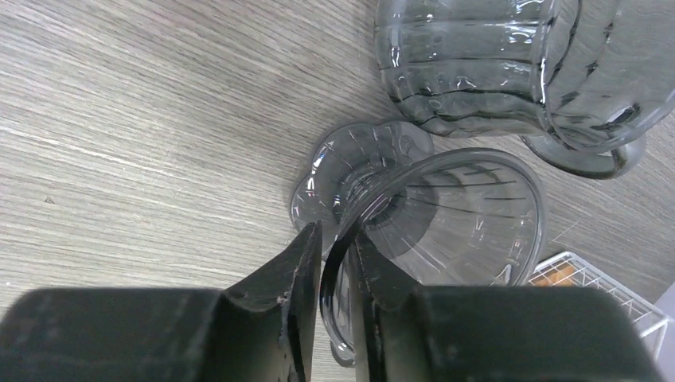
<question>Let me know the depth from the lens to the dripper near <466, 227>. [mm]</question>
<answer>174</answer>
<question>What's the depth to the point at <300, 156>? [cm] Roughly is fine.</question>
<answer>19</answer>
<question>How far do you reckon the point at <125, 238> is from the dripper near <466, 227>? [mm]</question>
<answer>176</answer>
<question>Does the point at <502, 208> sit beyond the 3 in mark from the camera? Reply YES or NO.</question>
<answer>YES</answer>
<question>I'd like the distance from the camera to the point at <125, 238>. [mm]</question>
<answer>178</answer>
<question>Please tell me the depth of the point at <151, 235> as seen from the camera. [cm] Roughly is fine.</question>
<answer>18</answer>
